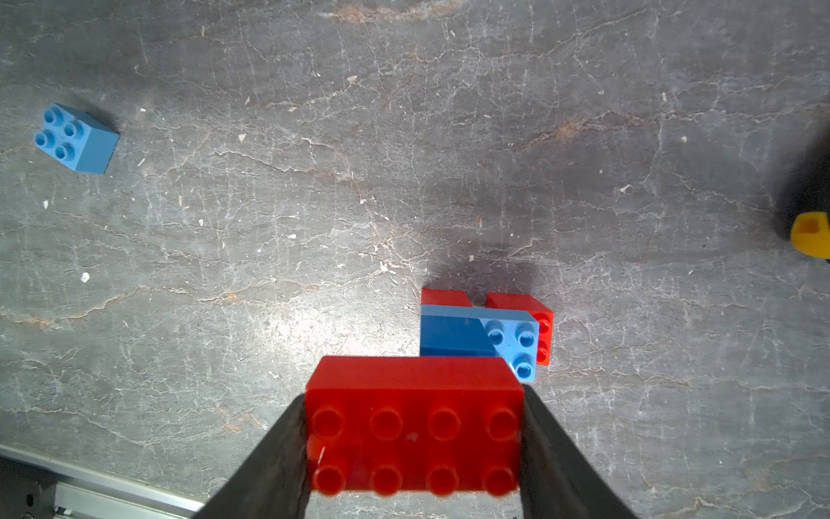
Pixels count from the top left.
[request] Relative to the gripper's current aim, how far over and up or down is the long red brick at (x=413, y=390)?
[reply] Right: 0.1 centimetres; up: 1.4 centimetres
